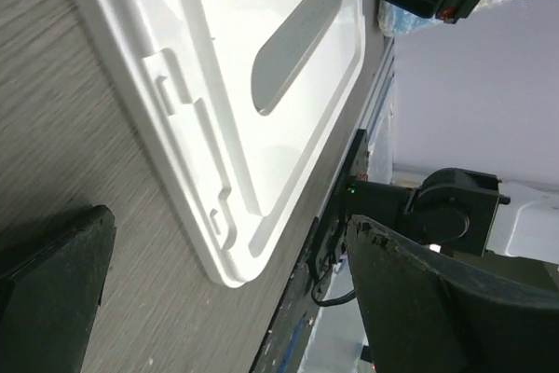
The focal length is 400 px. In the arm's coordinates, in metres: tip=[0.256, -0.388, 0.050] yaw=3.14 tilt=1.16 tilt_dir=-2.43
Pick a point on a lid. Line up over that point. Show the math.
Lid: pixel (260, 0)
Where the gripper would land: (142, 204)
Offset right in the image ≈ 0.083 m
Offset up in the image ≈ 0.092 m
Image right, in the arm's axes = (cos(yaw), sin(yaw)) = (cos(3.14), sin(3.14)) = (-1.000, 0.002)
Image up, in the arm's axes = (-sin(yaw), cos(yaw)) = (-0.002, -1.000)
Move = offset right * image right + offset up * image up = 0.083 * (-1.000, 0.002) + 0.092 * (-0.002, -1.000) = (-0.083, -0.092) m
Target = tip + move = (0.256, -0.388) + (-0.083, -0.092) = (0.173, -0.480) m
Distance to move = sqrt((-0.083)^2 + (-0.092)^2) = 0.124 m
Lined up to begin with (within 0.02 m)? 0.124 >= 0.02, so no
